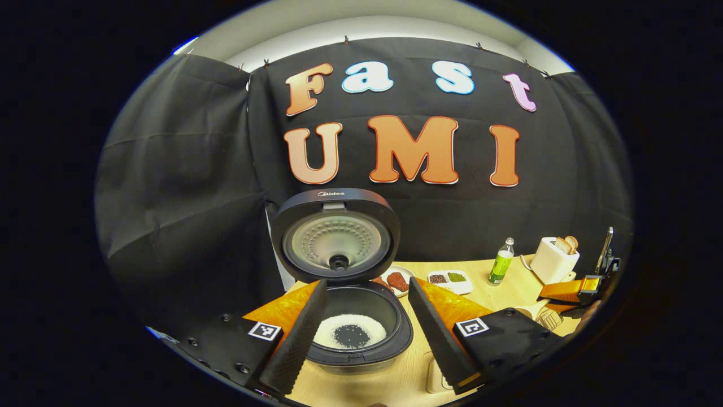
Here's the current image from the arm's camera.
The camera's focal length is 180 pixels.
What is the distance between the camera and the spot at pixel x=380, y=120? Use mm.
638
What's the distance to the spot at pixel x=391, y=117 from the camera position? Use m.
0.621
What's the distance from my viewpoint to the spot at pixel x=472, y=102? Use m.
0.500
